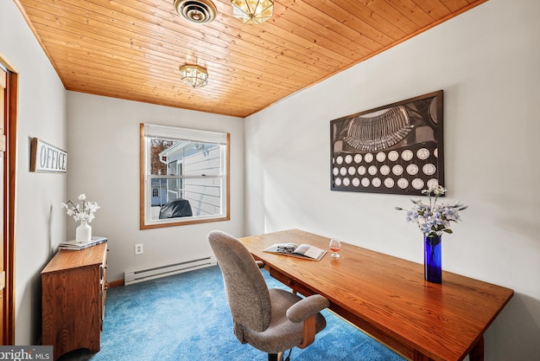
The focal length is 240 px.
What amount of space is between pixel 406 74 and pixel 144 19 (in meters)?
1.91

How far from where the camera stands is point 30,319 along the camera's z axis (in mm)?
1678

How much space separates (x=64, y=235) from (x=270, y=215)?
2.41m

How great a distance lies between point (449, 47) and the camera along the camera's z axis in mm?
1575

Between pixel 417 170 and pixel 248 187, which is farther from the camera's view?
pixel 248 187

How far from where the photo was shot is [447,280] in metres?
1.41

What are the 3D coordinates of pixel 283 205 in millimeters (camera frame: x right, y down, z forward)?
(183, 333, 3108)

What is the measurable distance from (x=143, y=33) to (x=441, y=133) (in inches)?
86.8

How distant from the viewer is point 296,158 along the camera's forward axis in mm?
2895

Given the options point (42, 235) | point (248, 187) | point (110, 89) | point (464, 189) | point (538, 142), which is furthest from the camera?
point (248, 187)

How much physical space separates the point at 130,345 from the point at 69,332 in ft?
1.44

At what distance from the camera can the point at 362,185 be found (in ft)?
6.87

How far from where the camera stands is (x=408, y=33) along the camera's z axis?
1.73 m

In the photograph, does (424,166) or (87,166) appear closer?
(424,166)

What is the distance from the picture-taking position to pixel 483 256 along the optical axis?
144 centimetres

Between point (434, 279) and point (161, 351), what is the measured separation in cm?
202

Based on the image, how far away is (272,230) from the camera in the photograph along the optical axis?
335 cm

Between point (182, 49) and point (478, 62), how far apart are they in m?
2.08

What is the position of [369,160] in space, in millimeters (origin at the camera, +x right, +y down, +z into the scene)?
(856, -170, 2029)

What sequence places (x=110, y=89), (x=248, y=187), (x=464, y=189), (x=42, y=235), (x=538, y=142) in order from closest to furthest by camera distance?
(x=538, y=142)
(x=464, y=189)
(x=42, y=235)
(x=110, y=89)
(x=248, y=187)

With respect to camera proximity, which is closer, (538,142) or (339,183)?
(538,142)

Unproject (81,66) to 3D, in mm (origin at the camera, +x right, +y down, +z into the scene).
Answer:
(-1755, -1061, 2189)

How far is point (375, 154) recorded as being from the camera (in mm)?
1981
